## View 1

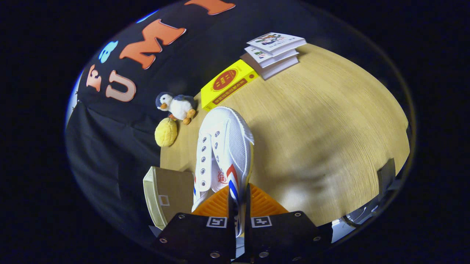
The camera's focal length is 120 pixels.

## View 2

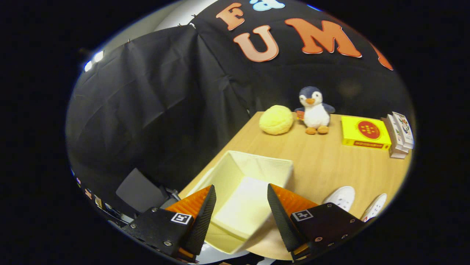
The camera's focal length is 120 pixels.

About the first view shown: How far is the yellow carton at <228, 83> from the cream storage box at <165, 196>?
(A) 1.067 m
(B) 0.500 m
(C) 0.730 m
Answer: (B) 0.500 m
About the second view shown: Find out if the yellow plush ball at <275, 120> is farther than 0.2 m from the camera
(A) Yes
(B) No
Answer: (A) Yes
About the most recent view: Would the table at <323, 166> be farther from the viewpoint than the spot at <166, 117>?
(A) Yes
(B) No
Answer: (B) No
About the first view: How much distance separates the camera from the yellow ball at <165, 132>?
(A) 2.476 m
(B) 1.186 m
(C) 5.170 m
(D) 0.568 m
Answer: (D) 0.568 m
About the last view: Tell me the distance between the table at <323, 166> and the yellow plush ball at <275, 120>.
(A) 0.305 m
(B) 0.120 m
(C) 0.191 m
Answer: (A) 0.305 m
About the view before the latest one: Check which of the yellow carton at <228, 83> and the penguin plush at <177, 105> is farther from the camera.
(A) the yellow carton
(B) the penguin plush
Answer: (B) the penguin plush
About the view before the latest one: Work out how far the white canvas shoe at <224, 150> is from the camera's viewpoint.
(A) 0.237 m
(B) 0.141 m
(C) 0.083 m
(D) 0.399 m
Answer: (B) 0.141 m
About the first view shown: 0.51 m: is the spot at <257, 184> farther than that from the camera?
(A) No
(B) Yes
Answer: (A) No
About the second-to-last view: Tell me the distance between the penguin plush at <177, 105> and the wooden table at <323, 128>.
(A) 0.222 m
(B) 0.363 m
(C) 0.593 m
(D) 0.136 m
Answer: (C) 0.593 m
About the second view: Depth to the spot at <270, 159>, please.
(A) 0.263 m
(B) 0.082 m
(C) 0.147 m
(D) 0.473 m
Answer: (A) 0.263 m
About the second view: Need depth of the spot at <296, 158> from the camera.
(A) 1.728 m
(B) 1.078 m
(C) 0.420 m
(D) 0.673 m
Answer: (C) 0.420 m
